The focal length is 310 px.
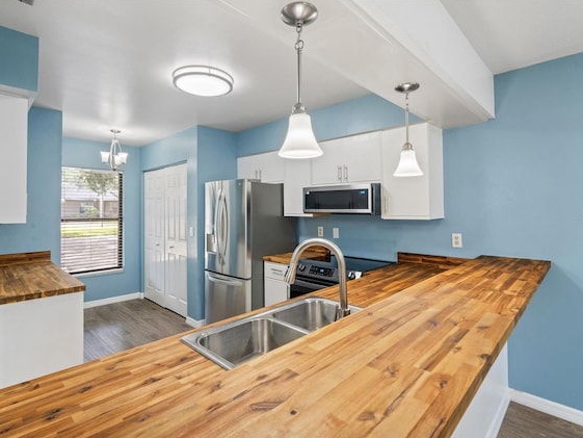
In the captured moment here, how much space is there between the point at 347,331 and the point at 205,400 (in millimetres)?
531

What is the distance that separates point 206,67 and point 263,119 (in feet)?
4.57

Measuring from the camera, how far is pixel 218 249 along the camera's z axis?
140 inches

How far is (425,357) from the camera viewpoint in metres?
0.87

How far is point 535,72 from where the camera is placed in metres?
2.26

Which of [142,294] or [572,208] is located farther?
[142,294]

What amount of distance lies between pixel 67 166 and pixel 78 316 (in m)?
3.28

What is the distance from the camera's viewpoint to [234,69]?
7.65 ft

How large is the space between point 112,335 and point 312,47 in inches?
147

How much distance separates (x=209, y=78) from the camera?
2.25 metres

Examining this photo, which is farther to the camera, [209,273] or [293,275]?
[209,273]

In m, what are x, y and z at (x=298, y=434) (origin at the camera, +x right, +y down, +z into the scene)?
(0.01, 0.39, 0.56)

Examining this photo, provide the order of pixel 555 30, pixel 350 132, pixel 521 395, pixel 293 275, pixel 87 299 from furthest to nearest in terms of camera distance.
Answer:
1. pixel 87 299
2. pixel 350 132
3. pixel 521 395
4. pixel 555 30
5. pixel 293 275

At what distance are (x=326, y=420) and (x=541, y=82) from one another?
2732mm

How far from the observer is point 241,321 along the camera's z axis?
1416 mm

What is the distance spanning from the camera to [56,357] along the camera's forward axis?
6.21ft

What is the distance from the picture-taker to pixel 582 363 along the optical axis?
6.95ft

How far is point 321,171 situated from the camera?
3153mm

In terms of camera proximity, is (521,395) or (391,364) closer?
(391,364)

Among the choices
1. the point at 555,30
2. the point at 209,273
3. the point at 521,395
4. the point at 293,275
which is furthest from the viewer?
the point at 209,273

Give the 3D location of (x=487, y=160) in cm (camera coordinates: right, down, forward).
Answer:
(154, -46, 246)

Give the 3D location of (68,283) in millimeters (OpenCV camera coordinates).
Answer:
(-1521, 438, 2052)

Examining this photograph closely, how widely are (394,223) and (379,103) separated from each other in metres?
1.11
